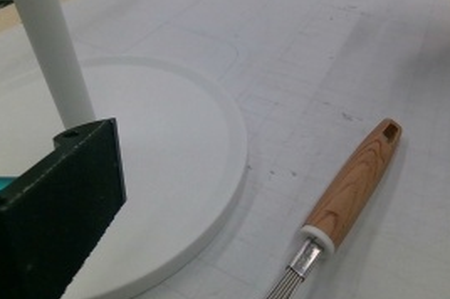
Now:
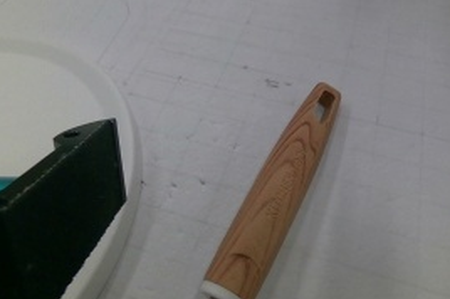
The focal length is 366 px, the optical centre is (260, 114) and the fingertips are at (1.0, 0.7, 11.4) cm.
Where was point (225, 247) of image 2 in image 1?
[319, 207]
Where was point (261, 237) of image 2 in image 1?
[346, 205]
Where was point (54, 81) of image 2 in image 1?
[189, 91]
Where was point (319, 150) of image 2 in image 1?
[386, 162]
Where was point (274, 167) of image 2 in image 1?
[354, 164]
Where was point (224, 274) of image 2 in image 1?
[320, 221]
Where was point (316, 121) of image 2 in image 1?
[384, 141]
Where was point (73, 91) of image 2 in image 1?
[202, 100]
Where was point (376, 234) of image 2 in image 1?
[429, 228]
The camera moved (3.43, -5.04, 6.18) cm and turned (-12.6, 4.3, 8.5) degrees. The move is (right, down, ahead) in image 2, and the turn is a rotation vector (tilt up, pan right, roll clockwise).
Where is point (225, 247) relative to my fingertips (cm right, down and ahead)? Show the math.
In image 1: (319, 207)
Lens distortion: small
Without the rotation = (319, 207) rotated by (12.6, -4.3, -8.5) degrees = (297, 117)
Parallax in y = 117 - 247 = -130 px
Pixels from centre = 117 - 114 = 3 px
Depth = (focal length * move down - pixels from centre * move ahead) / parallax = (366 * (-5.04) - 3 * 6.18) / (-130) = (-1844.64 - 18.54) / (-130) = -1863.18 / (-130) = 14.3 cm
Right of the camera = (x - centre x) * depth / focal length = (225 - 260) * 14.3 / 366 = -1.4 cm
Down from the camera = (y - centre y) * depth / focal length = (247 - 114) * 14.3 / 366 = 5.2 cm
From the fingertips = (right, down, depth) - fingertips = (-1.4, 5.2, 14.3) - (1.0, 0.7, 11.4) = (-2.4, 4.5, 2.9) cm
Is that point where the fingertips would close? no
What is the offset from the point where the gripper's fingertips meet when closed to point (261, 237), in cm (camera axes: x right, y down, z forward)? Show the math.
In image 1: (346, 205)
Lens distortion: small
Without the rotation = (346, 205) rotated by (12.6, -4.3, -8.5) degrees = (322, 111)
Parallax in y = 111 - 237 = -126 px
Pixels from centre = 111 - 114 = -3 px
Depth = (focal length * move down - pixels from centre * move ahead) / parallax = (366 * (-5.04) - (-3) * 6.18) / (-126) = (-1844.64 - (-18.54)) / (-126) = -1826.1 / (-126) = 14.5 cm
Right of the camera = (x - centre x) * depth / focal length = (261 - 260) * 14.5 / 366 = 0.0 cm
Down from the camera = (y - centre y) * depth / focal length = (237 - 114) * 14.5 / 366 = 4.9 cm
From the fingertips = (right, down, depth) - fingertips = (0.0, 4.9, 14.5) - (1.0, 0.7, 11.4) = (-1.0, 4.2, 3.1) cm
Is that point where the fingertips would close? no
